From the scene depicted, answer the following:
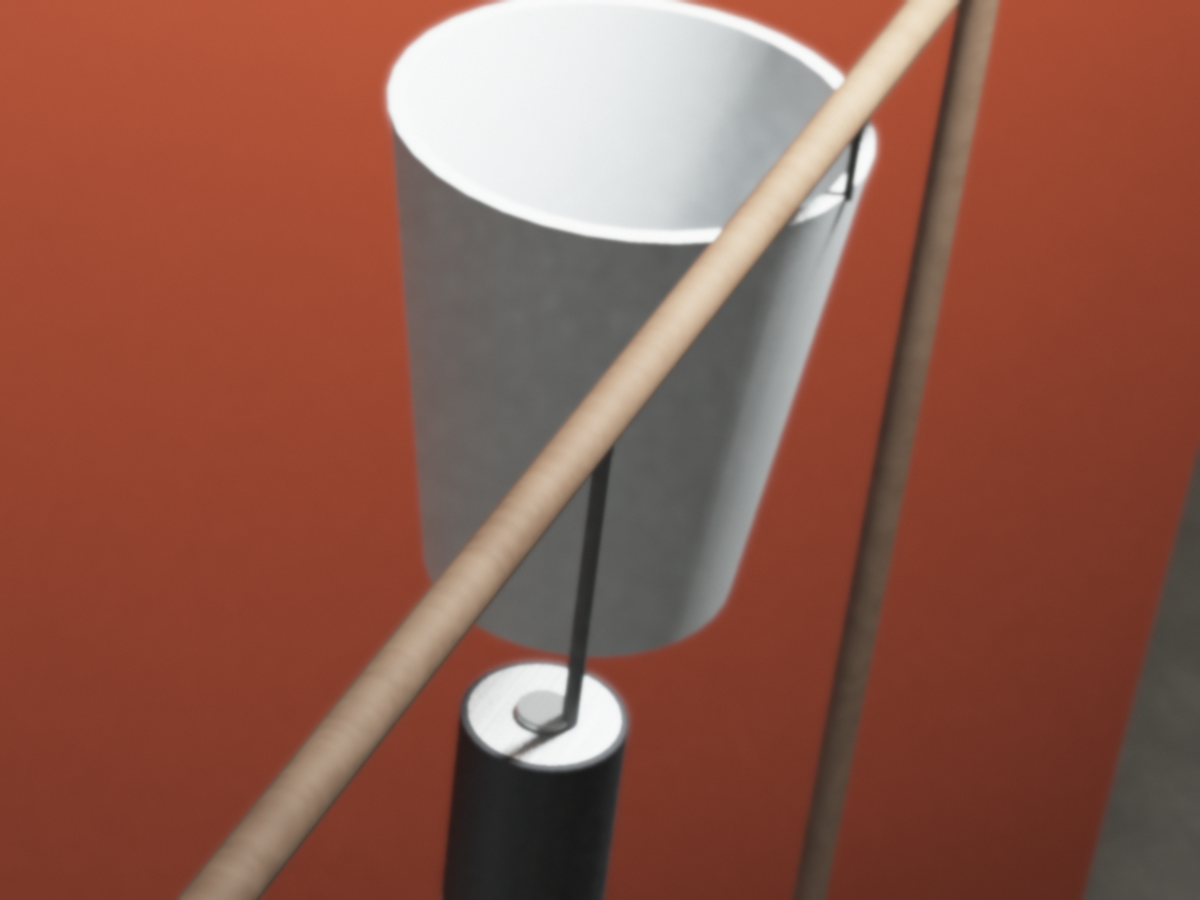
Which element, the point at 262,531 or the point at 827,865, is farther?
the point at 262,531

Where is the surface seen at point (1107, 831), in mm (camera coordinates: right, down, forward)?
(318, 239, 2089)

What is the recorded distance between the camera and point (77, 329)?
0.839 metres

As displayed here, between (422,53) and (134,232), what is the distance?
0.814 ft

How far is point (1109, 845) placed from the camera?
2.078 metres

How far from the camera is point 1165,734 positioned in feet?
7.129

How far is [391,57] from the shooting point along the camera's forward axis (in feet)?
2.720

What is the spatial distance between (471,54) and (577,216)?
0.044m

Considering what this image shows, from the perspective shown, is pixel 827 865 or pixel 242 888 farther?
pixel 827 865

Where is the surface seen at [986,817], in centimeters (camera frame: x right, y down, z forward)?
(12.7, 12.1, 109.4)

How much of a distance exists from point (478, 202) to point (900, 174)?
37.5cm

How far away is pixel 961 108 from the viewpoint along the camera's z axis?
2.069 ft

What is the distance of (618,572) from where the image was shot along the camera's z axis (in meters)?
0.605

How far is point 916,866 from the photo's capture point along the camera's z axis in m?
1.095

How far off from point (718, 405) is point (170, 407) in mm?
311

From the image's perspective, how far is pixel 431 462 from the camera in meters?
0.611

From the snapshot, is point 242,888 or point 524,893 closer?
point 242,888
